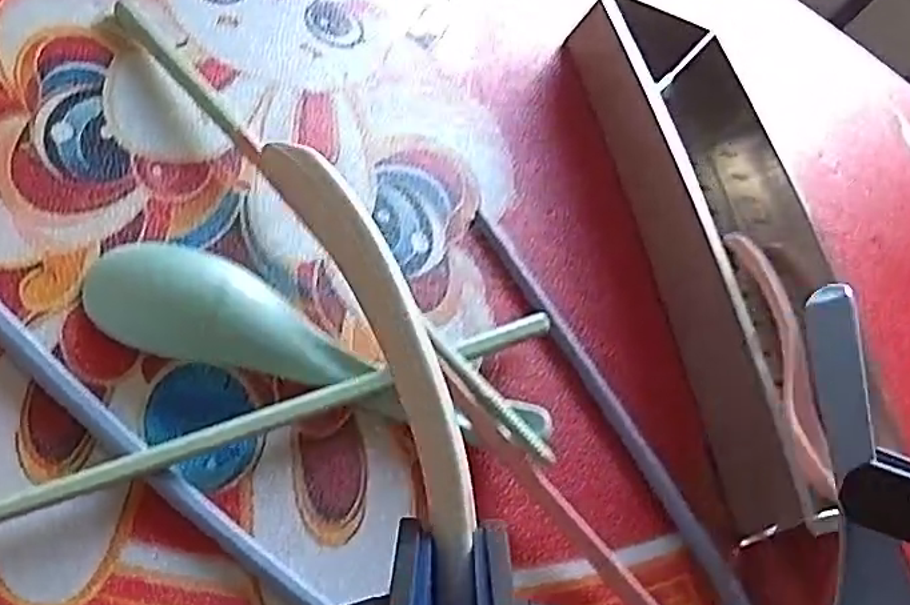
Query: Width of the green spoon at (x=168, y=301) please.
Result: 0.028 m
Query: Compute the depth of the green spoon at (x=168, y=301) in camera coordinates.
Result: 0.215 m
